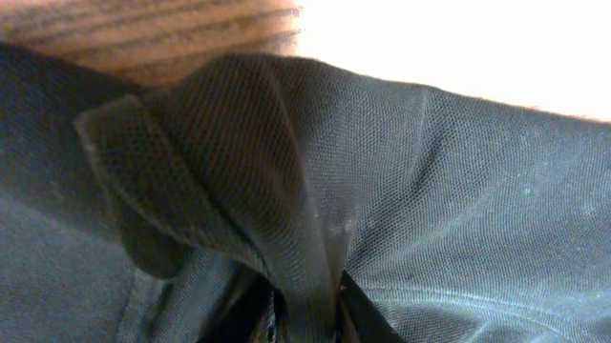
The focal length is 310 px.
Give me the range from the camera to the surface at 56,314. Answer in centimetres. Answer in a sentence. In camera coordinates, the surface at 56,314 has a depth of 11.9 cm.
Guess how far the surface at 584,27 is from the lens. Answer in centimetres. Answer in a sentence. The estimated depth of the surface at 584,27 from the camera is 8.9 cm.
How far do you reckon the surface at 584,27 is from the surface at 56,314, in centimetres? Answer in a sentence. The actual distance between the surface at 584,27 and the surface at 56,314 is close to 20.5 cm.
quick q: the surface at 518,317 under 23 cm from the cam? Yep
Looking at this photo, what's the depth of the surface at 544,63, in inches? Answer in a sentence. The estimated depth of the surface at 544,63 from the camera is 3.7 in.
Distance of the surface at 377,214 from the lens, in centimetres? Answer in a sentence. The surface at 377,214 appears at a camera distance of 11.1 cm.
